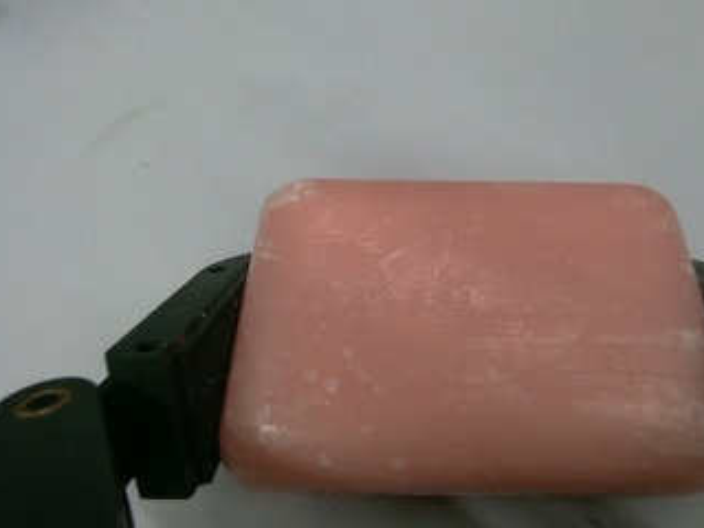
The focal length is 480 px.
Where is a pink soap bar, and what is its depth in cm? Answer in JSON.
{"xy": [476, 346], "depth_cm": 6.7}
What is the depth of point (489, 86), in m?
0.143
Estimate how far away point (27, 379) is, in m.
0.103
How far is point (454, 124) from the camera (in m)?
0.136
